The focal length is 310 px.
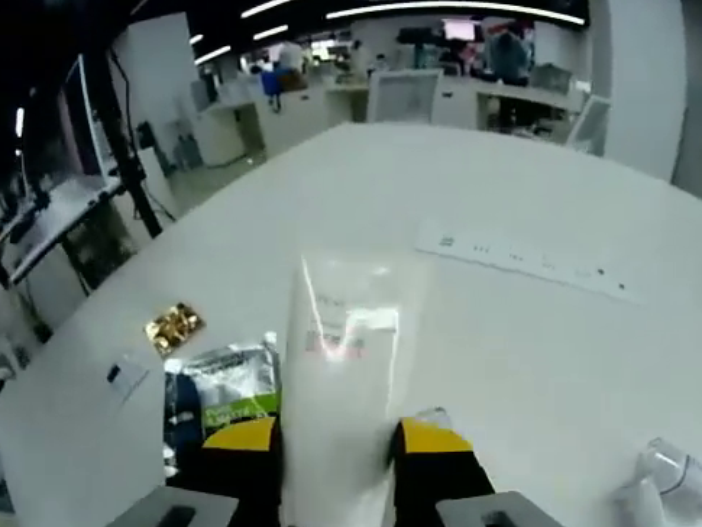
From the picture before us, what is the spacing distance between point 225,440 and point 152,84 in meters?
4.56

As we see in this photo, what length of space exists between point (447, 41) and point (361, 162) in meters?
4.80

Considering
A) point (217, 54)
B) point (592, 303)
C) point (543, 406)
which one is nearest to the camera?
point (543, 406)

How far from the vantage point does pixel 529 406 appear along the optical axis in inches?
7.24

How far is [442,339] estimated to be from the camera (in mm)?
248

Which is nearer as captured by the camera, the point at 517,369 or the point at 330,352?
the point at 330,352

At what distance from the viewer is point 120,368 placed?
9.98 inches

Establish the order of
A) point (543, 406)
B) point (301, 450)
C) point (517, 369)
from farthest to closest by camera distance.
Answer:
point (517, 369)
point (543, 406)
point (301, 450)

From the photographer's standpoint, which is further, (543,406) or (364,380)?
(543,406)

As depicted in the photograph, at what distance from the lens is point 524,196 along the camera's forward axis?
0.43 metres

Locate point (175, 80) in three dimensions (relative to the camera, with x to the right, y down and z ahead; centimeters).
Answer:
(-236.4, -257.3, 314.2)

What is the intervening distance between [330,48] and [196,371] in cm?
553.6

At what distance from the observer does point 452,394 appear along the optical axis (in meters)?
0.21

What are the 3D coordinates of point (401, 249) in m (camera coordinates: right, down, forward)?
(0.059, -0.016, 0.351)

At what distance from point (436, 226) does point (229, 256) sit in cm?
27.8

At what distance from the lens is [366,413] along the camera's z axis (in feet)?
0.32

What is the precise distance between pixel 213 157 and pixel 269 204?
135.46 inches

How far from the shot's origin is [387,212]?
0.43 m

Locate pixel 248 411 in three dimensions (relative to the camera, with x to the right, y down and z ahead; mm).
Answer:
(-80, 115, 208)

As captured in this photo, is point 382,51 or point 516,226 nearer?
point 516,226

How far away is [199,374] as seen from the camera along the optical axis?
0.790 feet

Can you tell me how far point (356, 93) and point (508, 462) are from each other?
256.1 centimetres

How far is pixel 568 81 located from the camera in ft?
7.09
